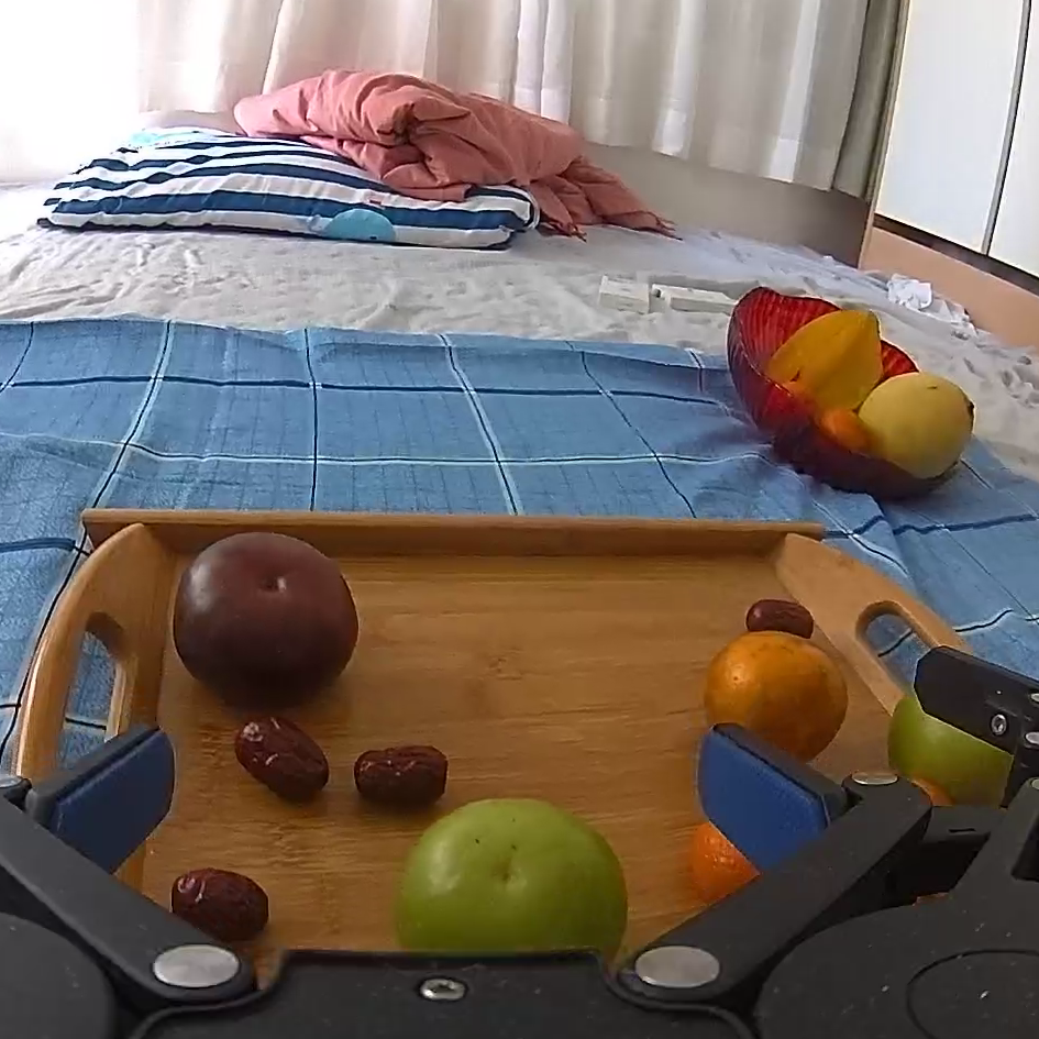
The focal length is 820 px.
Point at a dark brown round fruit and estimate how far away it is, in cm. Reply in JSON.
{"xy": [265, 623], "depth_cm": 26.3}
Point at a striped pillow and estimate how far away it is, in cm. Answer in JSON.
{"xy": [167, 177], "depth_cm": 103.5}
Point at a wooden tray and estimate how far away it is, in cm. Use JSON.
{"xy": [540, 649], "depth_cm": 32.8}
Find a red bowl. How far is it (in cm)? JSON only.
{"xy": [765, 316], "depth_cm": 61.1}
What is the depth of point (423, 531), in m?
0.372
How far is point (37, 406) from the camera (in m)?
0.478
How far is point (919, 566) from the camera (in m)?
0.442
